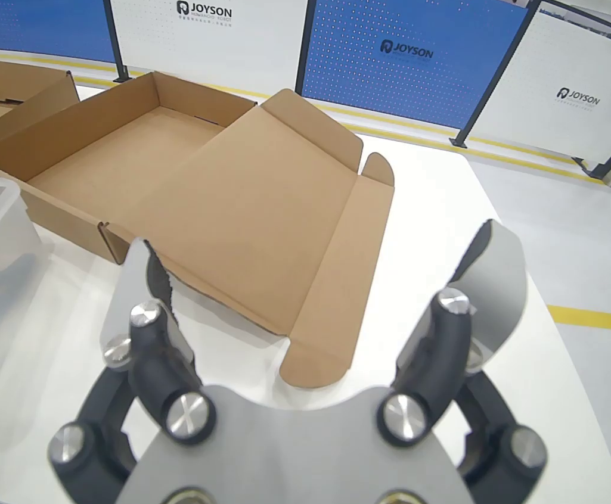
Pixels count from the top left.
**For point 90,177 and point 597,114, which is farther from the camera?**
Point 597,114 is farther.

**Need depth of point 602,307 from the camera.**
Depth: 4.8 ft.

**Say the depth of point 216,25.**
6.3 ft, roughly.

**Say which is nearer to the lens: point 338,99 or point 45,98.**
Point 45,98, by the look of it.

**how far is point 498,186 from point 45,98 in real life**
That's roughly 8.2 ft.

**Could you estimate how far point 498,186 is from the camera?**
Approximately 6.8 ft.

